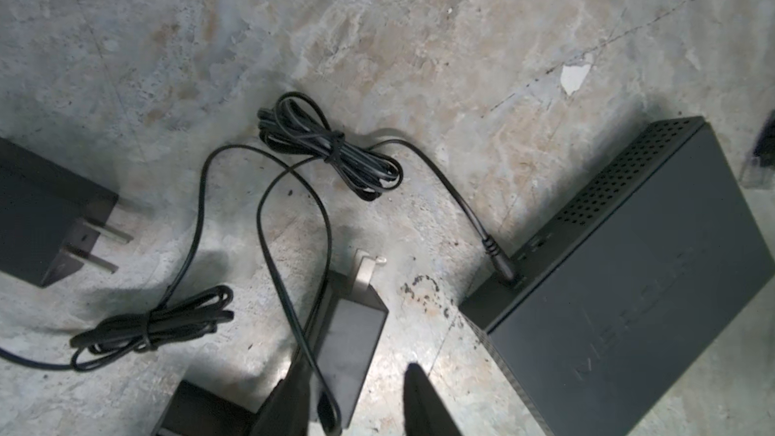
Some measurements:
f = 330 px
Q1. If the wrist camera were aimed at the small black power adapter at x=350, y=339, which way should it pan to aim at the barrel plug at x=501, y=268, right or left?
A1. right

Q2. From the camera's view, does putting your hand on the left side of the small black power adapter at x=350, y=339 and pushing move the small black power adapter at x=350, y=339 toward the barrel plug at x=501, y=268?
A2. yes

